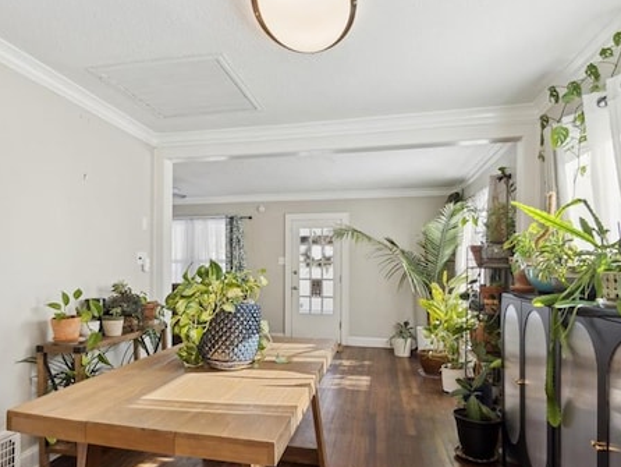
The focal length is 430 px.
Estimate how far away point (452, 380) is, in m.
3.92
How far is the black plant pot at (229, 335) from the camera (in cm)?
154.2
